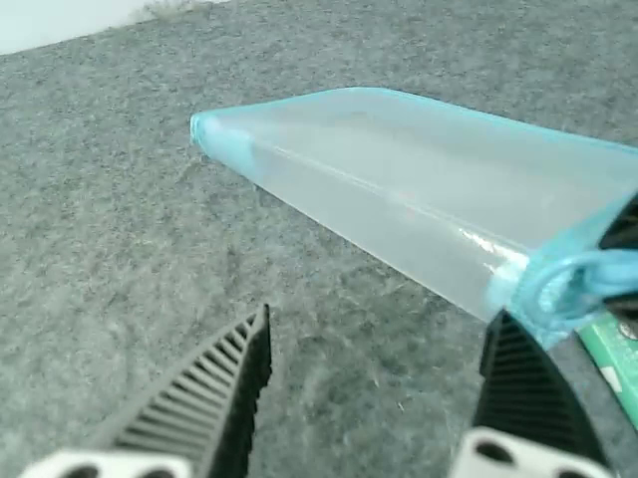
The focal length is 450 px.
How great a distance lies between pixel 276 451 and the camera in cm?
19.0

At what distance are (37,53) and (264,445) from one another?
355 mm

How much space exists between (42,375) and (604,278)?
0.230 metres

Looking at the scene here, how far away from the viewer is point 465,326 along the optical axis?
0.218 m

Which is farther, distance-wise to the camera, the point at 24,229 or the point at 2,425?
the point at 24,229

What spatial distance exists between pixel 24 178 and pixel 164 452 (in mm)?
272

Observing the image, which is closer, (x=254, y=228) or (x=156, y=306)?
(x=156, y=306)

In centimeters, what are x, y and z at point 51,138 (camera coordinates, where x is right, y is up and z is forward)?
(-17.9, 6.8, 30.3)

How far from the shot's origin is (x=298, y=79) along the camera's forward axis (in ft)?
1.085

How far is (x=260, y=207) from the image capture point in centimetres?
26.3

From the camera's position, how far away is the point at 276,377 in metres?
0.208

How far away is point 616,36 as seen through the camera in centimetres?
34.9

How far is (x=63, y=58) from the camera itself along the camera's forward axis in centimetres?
35.5

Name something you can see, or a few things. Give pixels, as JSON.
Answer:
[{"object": "pouch", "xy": [419, 188]}]

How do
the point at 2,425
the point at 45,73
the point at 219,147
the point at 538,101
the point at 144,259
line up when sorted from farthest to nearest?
the point at 45,73, the point at 538,101, the point at 219,147, the point at 144,259, the point at 2,425

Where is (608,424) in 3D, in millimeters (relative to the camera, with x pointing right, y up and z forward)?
(123, -78, 190)

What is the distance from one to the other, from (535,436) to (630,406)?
0.152 meters

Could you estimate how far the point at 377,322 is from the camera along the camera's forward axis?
221mm
